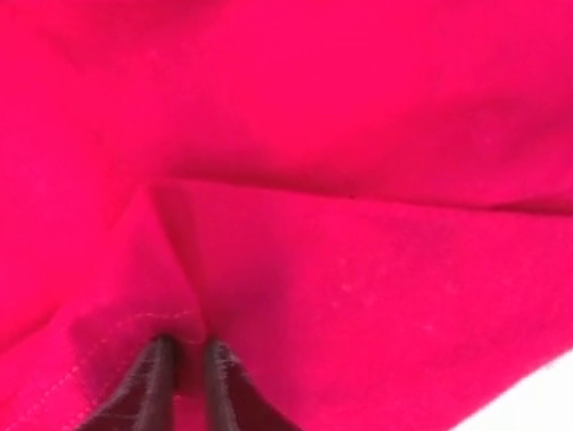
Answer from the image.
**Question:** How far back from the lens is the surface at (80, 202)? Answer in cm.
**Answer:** 14.6

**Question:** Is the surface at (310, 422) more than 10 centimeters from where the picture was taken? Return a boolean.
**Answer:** true

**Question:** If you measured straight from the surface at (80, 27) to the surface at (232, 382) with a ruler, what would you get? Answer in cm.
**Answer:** 8.1

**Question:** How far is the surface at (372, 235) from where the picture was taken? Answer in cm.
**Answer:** 15.3

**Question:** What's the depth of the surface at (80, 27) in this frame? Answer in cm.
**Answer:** 14.5

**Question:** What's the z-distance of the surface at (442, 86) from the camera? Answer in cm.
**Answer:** 15.4

